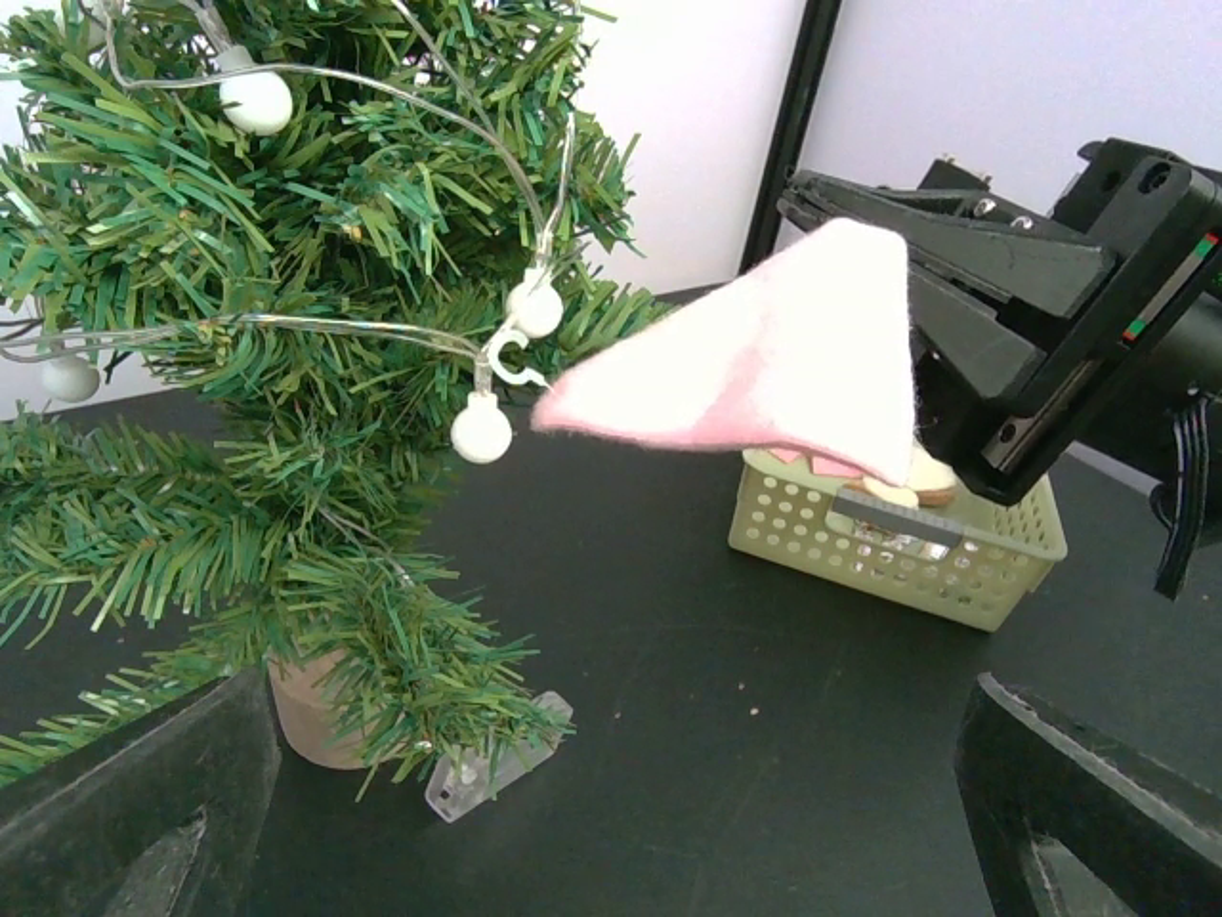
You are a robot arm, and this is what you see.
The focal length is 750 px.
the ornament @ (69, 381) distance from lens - 23.5 cm
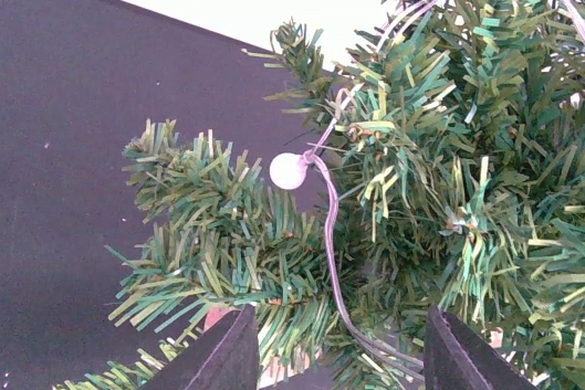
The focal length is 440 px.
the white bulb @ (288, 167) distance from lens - 18.3 cm
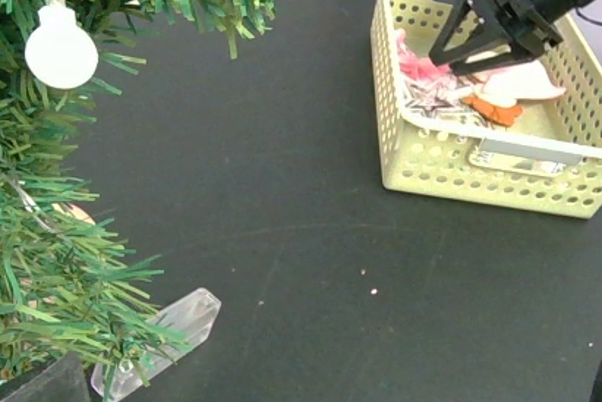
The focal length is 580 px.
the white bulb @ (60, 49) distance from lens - 13.2 cm
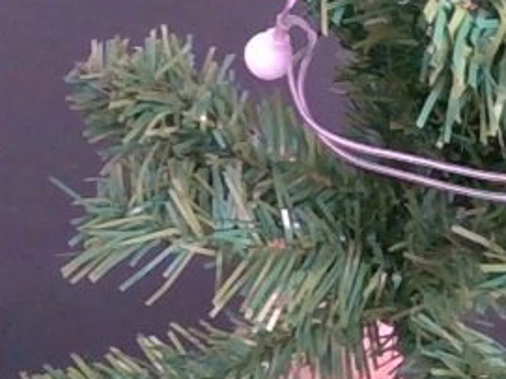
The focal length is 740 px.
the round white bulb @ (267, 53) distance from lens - 23.0 cm
